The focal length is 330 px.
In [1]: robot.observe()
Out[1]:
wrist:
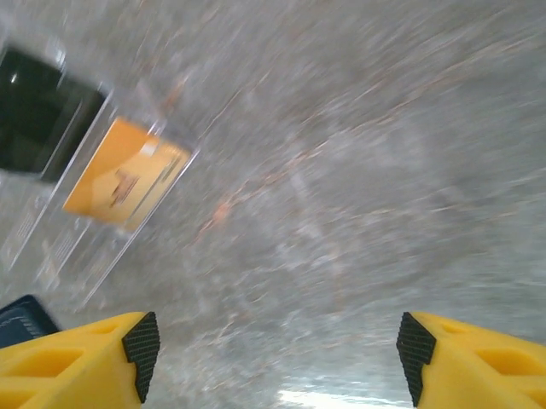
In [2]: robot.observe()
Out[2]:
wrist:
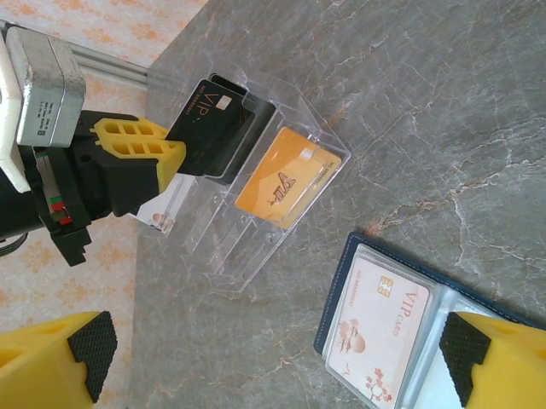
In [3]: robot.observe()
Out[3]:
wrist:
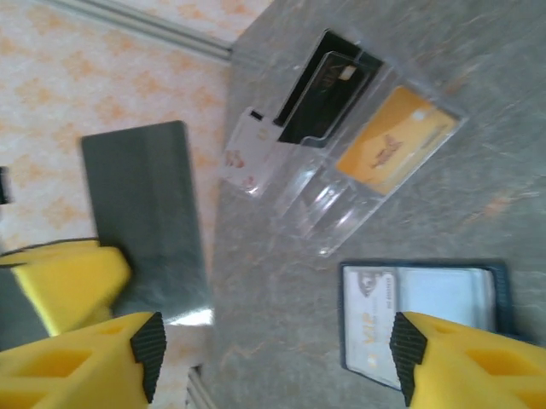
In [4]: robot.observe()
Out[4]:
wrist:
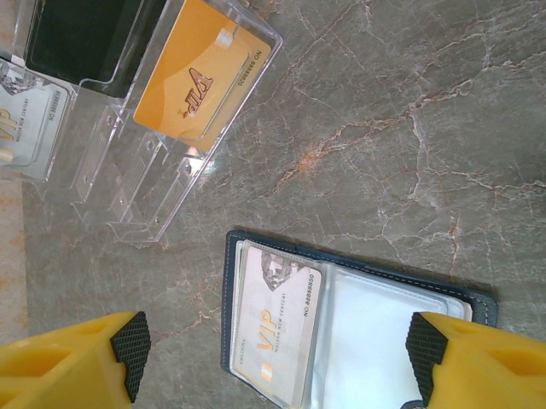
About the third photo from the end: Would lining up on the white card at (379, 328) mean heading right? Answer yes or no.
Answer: yes
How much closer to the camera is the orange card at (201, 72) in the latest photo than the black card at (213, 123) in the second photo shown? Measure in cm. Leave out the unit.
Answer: 5.1
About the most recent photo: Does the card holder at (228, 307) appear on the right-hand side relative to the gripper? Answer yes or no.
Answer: no
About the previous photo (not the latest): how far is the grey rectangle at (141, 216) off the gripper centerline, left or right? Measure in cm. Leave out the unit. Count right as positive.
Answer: -5.9
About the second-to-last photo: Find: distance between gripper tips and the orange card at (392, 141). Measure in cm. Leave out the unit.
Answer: 21.4
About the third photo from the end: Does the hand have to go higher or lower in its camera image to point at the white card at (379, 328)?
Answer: down
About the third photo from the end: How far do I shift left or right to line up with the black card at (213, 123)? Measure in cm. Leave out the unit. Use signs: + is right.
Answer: -4.8
